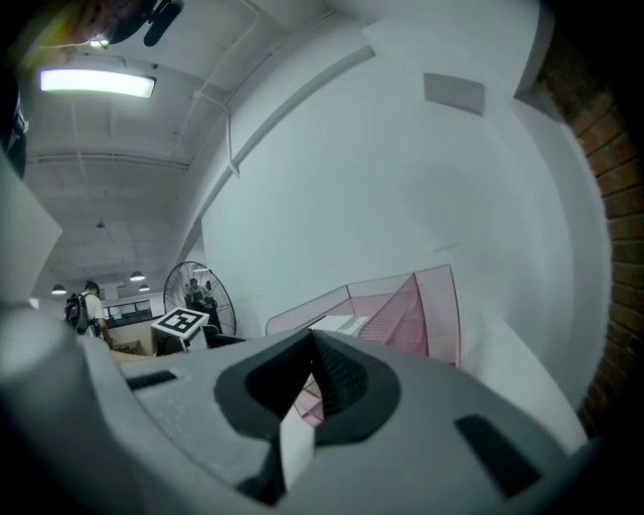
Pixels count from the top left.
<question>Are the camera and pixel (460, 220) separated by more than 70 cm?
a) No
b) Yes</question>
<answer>a)</answer>
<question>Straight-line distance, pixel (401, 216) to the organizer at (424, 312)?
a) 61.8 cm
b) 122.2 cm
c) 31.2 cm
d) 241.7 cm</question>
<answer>c)</answer>
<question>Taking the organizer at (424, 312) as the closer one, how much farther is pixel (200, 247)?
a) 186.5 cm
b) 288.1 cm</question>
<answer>a)</answer>
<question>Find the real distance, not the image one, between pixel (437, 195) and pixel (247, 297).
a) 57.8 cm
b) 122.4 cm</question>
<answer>b)</answer>
